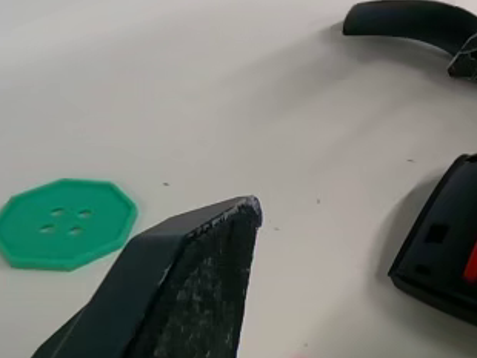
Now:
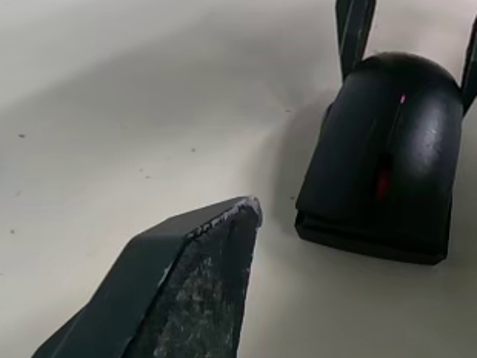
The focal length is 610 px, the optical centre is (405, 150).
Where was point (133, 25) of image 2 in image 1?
[266, 72]
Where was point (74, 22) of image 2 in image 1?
[215, 70]
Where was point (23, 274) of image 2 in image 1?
hidden
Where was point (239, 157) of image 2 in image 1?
[363, 209]
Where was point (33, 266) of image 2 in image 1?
hidden
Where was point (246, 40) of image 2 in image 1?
[372, 86]
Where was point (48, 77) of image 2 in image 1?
[190, 125]
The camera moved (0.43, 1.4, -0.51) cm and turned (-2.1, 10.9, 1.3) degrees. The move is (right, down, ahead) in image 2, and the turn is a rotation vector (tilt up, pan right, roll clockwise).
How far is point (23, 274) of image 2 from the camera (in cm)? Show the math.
In image 1: hidden, so can't triangulate
Depth by eye: about 18.5 cm
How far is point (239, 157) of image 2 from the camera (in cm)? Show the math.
In image 1: (363, 209)
Lens distortion: small
With the camera's turn undone = (363, 209) rotated by (2.1, -10.9, -1.3) degrees = (245, 190)
Disparity in y = 190 - 157 = 33 px
Pixels from centre = 190 - 150 = 40 px
Depth = (focal length * move down - pixels from centre * move ahead) / disparity = (610 * 1.4 - 40 * (-0.51)) / 33 = (854 - (-20.4)) / 33 = 874.4 / 33 = 26.5 cm
